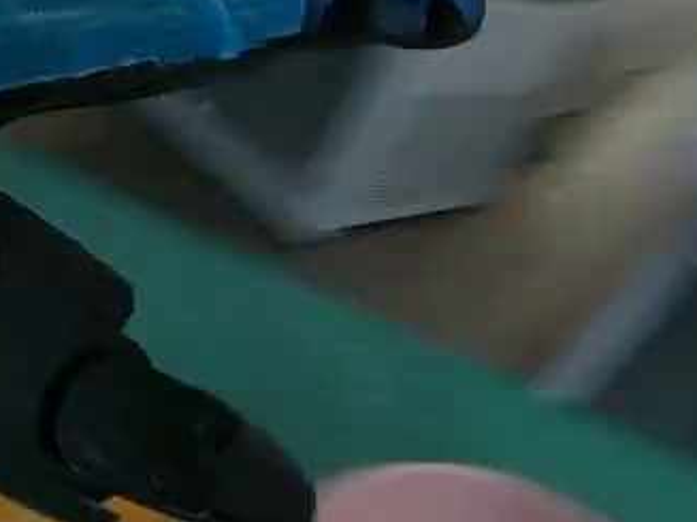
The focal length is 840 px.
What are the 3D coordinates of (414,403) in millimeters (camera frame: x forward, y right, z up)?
(488, 37, -81)

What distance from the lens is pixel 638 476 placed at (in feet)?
1.75

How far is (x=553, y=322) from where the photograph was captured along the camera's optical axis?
1.91m

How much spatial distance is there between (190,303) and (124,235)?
0.192 feet

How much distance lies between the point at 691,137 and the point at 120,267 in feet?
2.62

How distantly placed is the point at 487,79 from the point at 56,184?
1.34 m

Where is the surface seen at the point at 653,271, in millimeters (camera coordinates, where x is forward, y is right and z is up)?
(1183, 423, -13)

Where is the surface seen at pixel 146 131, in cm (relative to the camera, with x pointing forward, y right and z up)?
(177.1, -43.7, 28.1)

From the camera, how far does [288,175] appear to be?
164.6 cm

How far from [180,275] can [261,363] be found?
71mm

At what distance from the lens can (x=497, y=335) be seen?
1.77 meters

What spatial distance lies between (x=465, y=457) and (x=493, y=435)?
3.3 centimetres

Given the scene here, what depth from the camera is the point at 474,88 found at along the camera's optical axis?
168.6 cm

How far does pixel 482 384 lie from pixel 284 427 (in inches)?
6.11

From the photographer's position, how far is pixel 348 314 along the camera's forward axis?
0.52 m

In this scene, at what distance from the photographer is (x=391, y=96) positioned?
1516 mm

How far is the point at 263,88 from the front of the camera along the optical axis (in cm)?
162.3

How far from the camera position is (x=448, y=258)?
1914 mm
